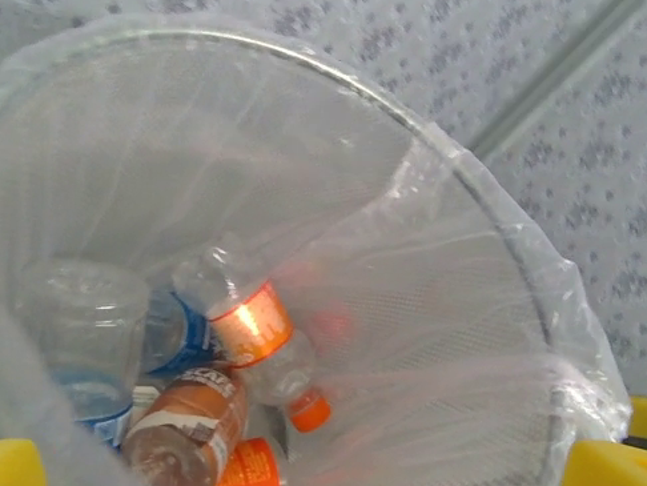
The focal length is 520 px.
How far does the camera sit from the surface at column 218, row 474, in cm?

28.4 cm.

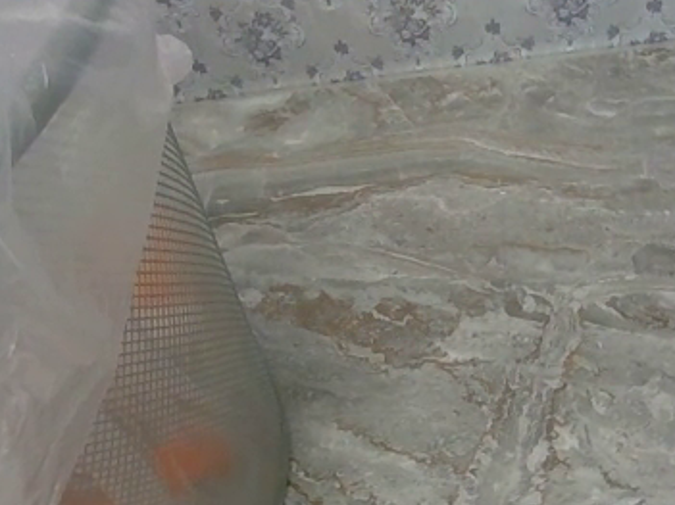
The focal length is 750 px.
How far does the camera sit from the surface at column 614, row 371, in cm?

38.9 cm.

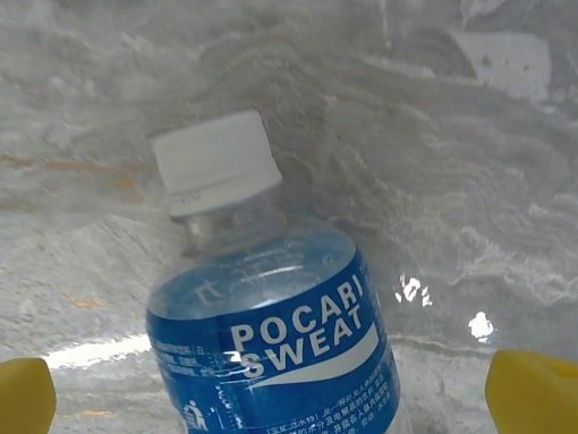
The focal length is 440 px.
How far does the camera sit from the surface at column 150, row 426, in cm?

17.2 cm.

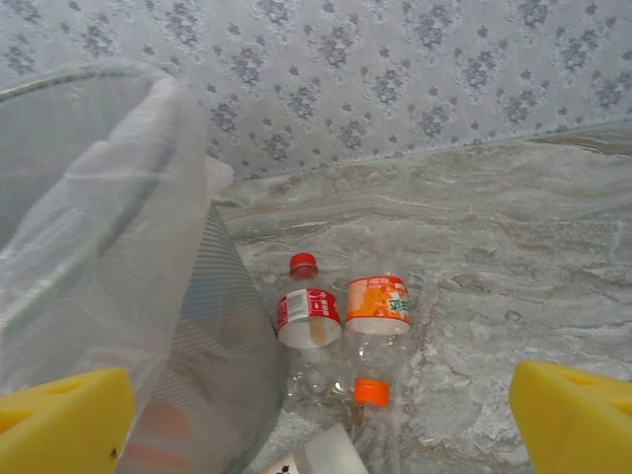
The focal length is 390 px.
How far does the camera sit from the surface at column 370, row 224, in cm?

49.1 cm.

